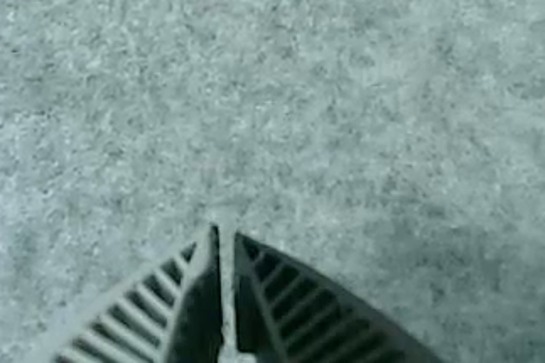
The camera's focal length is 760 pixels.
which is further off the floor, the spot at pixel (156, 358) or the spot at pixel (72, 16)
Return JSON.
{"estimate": "spot at pixel (156, 358)"}
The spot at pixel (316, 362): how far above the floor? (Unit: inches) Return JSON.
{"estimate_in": 2.8}
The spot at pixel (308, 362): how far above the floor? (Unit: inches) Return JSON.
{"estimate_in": 2.8}
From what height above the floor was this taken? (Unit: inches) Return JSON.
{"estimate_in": 6.7}
